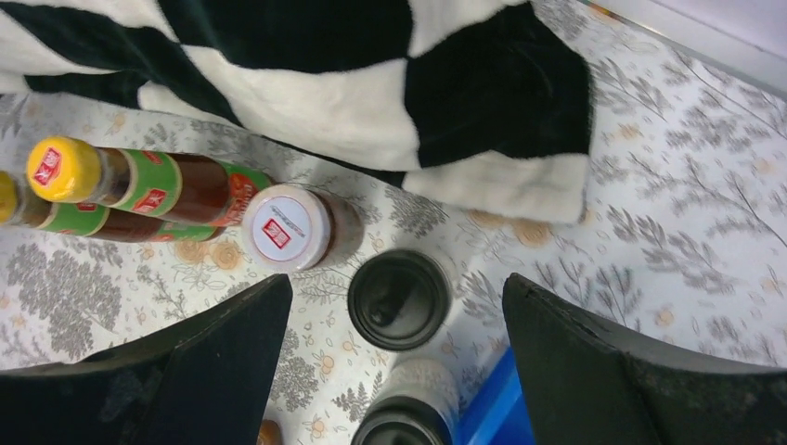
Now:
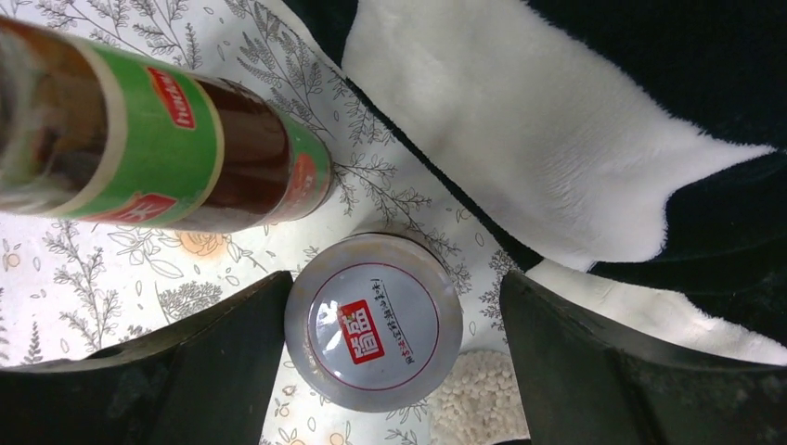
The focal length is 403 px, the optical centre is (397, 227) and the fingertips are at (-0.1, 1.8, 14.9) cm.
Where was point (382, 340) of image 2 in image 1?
[287, 232]
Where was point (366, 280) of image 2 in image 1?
[268, 208]
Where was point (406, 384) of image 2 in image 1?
[305, 246]
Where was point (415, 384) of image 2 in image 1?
[309, 244]
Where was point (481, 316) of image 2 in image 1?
[395, 228]
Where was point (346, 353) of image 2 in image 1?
[275, 246]
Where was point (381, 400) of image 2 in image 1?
[299, 260]
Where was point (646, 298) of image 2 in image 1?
[480, 166]
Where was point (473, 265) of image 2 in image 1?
[376, 201]
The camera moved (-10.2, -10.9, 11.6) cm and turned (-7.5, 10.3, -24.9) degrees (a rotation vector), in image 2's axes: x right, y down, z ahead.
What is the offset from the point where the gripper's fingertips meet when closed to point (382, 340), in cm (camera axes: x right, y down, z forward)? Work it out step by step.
In image 1: (287, 232)
Lens distortion: small
Without the rotation = (287, 232) rotated by (7.5, -10.3, 24.9) degrees = (225, 112)
Disparity in y = 112 - 340 = -228 px
Pixels from centre = 112 - 227 = -115 px
Depth = (focal length * move down - pixels from centre * move ahead) / disparity = (403 * (-10.9) - (-115) * 11.6) / (-228) = (-4392.7 - (-1334)) / (-228) = -3058.7 / (-228) = 13.4 cm
Right of the camera = (x - centre x) * depth / focal length = (382 - 397) * 13.4 / 403 = -0.5 cm
Down from the camera = (y - centre y) * depth / focal length = (340 - 227) * 13.4 / 403 = 3.8 cm
From the fingertips = (right, down, depth) - fingertips = (-0.5, 3.8, 13.4) - (-0.1, 1.8, 14.9) = (-0.4, 2.0, -1.5) cm
Is that point where the fingertips would close? yes
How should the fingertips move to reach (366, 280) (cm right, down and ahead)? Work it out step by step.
In image 1: (268, 208)
Lens distortion: small
Without the rotation = (268, 208) rotated by (7.5, -10.3, 24.9) degrees = (215, 78)
Disparity in y = 78 - 280 = -202 px
Pixels from centre = 78 - 227 = -149 px
Depth = (focal length * move down - pixels from centre * move ahead) / disparity = (403 * (-10.9) - (-149) * 11.6) / (-202) = (-4392.7 - (-1728.4)) / (-202) = -2664.3 / (-202) = 13.2 cm
Right of the camera = (x - centre x) * depth / focal length = (366 - 397) * 13.2 / 403 = -1.0 cm
Down from the camera = (y - centre y) * depth / focal length = (280 - 227) * 13.2 / 403 = 1.7 cm
From the fingertips = (right, down, depth) - fingertips = (-1.0, 1.7, 13.2) - (-0.1, 1.8, 14.9) = (-0.9, -0.1, -1.7) cm
Is that point where the fingertips would close? maybe
